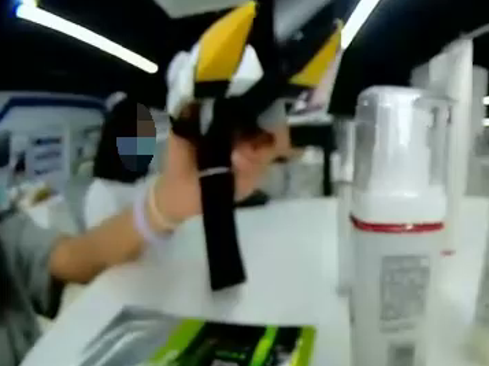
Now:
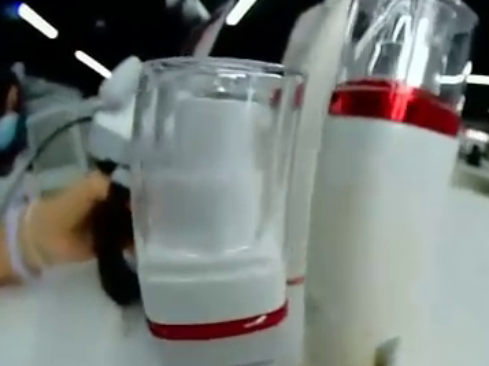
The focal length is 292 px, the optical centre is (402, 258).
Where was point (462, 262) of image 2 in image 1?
out of view
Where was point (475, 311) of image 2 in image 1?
out of view
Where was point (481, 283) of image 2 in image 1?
out of view
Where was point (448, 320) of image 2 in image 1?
out of view
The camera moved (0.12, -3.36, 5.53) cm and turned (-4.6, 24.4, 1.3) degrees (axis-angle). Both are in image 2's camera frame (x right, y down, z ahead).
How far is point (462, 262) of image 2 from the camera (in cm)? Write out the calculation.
Match in image 1: out of view, so can't triangulate
Depth ≈ 32.5 cm
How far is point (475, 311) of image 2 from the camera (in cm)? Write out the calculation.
Match in image 1: out of view, so can't triangulate
Depth ≈ 22.7 cm
